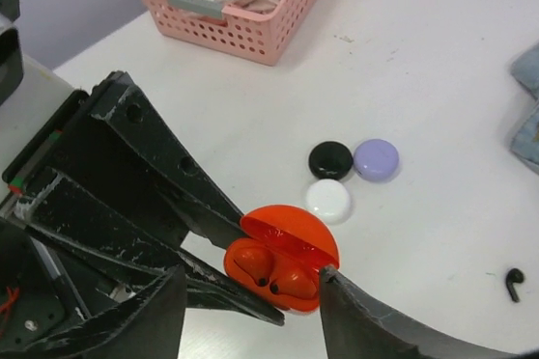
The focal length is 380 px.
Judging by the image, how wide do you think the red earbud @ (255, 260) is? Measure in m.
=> 0.017
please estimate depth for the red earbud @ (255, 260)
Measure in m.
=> 0.166
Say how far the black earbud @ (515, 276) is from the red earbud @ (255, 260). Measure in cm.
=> 30.9
